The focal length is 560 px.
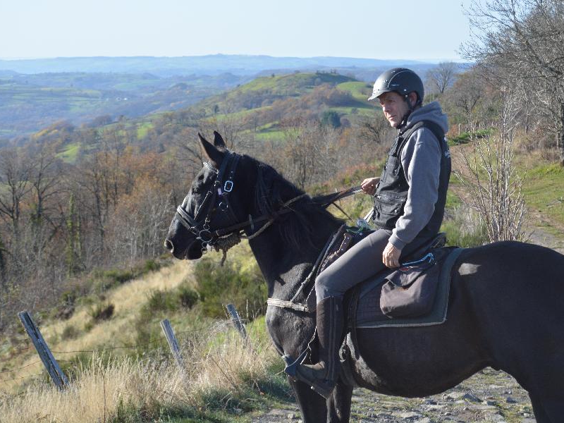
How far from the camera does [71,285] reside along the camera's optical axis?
32240 millimetres

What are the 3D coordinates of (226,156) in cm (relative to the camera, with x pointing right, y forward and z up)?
(-45, 452, 44)

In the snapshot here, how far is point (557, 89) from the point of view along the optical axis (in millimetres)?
22939

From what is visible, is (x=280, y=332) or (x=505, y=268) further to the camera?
(x=280, y=332)

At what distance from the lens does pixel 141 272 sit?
29.7m

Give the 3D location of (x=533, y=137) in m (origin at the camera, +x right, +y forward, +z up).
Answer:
(11.97, 26.84, 3.54)

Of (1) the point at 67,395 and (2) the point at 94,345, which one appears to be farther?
(2) the point at 94,345

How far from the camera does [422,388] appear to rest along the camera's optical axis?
370 cm

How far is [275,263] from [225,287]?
12.9 meters

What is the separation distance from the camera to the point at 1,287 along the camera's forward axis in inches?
1373

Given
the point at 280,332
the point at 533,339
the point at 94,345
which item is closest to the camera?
the point at 533,339

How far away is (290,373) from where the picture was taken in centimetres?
395

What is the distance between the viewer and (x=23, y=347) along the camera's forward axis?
73.3ft

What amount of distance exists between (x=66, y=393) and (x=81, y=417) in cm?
56

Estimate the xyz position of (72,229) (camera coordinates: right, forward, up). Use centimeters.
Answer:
(-2004, 5319, -172)

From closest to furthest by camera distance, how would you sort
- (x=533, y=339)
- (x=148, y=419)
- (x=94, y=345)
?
1. (x=533, y=339)
2. (x=148, y=419)
3. (x=94, y=345)

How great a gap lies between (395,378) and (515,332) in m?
0.84

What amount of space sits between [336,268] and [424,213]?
2.34 feet

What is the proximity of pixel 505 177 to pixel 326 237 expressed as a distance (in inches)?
242

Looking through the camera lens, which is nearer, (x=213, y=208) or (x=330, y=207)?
(x=213, y=208)

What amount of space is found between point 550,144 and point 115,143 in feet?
188

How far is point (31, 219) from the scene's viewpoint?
161 ft

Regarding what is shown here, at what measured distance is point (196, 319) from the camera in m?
16.2
